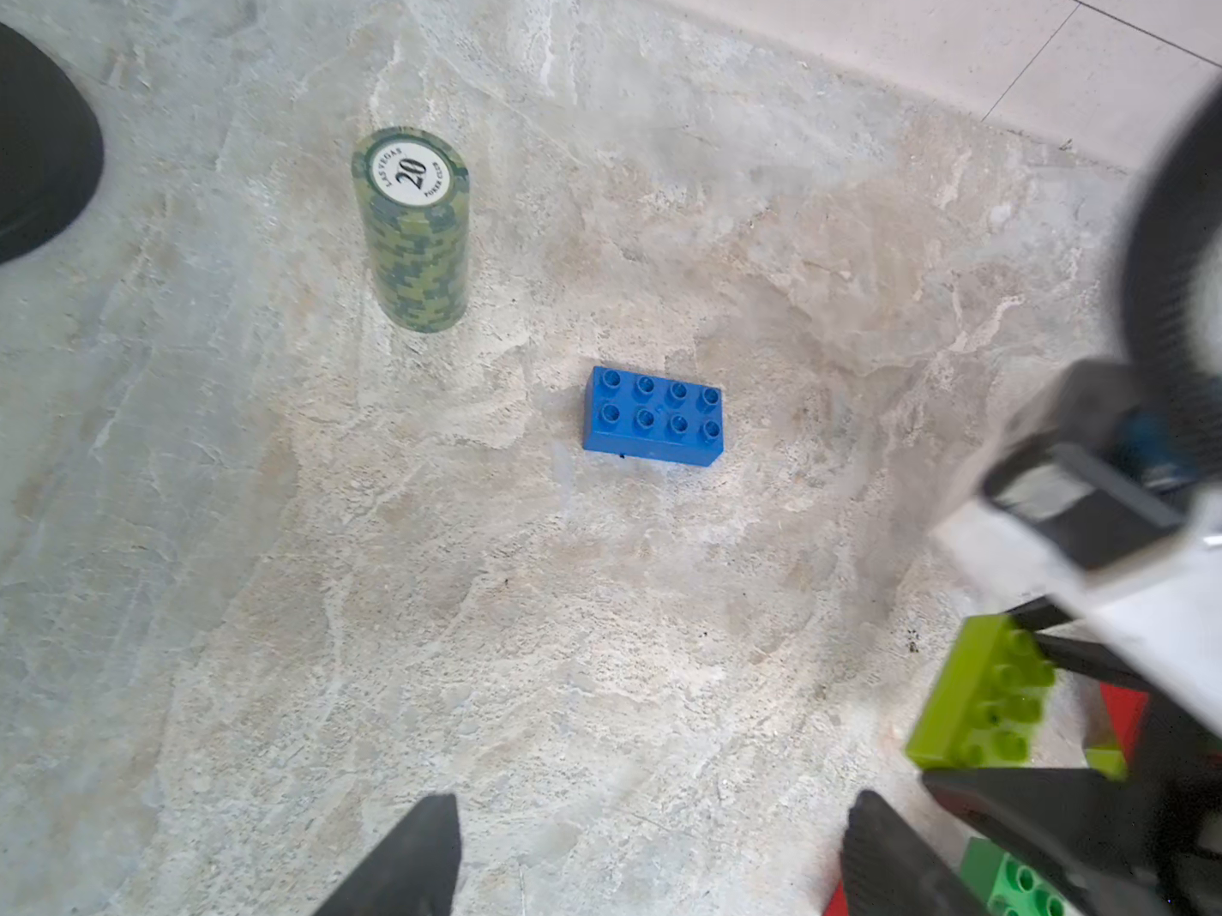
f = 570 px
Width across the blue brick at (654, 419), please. 35 mm
